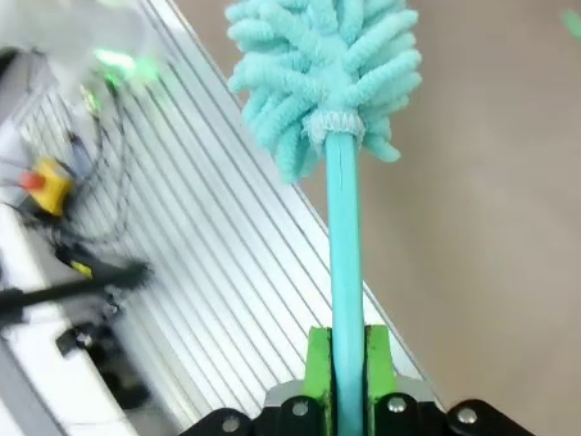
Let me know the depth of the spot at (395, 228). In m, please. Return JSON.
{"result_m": 0.509}
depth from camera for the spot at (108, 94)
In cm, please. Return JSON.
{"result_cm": 74.6}
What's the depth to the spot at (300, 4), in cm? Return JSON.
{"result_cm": 13.4}
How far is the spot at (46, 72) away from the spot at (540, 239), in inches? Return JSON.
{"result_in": 37.2}
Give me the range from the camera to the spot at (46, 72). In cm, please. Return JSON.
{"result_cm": 85.3}
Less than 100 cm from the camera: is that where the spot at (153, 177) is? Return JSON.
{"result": true}
